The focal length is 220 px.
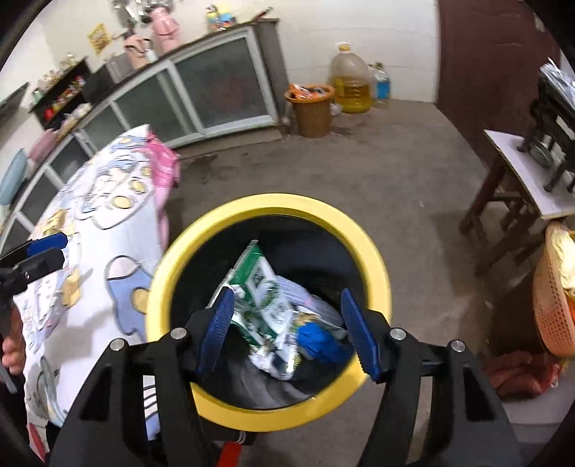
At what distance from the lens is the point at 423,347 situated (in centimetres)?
6.6

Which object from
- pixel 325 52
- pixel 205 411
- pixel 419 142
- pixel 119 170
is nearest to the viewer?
pixel 205 411

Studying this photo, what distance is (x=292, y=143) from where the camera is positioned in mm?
1197

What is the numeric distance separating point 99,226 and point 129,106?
4.291ft

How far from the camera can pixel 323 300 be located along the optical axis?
1.227ft

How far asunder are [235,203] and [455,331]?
0.727 metres

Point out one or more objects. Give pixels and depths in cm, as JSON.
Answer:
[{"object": "yellow-rimmed bin", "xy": [268, 205], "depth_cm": 28.0}, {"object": "blue-label bottle", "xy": [382, 88], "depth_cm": 117.9}, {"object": "oil bottle", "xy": [350, 84], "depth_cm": 114.4}, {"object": "orange bin", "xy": [312, 111], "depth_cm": 104.7}]

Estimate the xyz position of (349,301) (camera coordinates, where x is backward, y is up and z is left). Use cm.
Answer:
(-10.2, -3.3, -3.0)

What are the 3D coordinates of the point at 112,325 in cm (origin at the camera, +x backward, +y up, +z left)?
(-18.4, -10.8, 20.8)

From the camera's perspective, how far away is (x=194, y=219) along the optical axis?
3.321 feet

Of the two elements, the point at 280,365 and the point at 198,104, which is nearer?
the point at 280,365

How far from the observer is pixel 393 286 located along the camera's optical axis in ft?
2.104

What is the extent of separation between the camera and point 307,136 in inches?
47.32

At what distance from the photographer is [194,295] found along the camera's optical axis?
286 millimetres

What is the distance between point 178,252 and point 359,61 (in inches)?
58.94

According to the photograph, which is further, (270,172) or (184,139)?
(184,139)

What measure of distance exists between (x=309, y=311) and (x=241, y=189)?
821 mm

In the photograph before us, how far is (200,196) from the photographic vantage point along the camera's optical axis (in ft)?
3.612
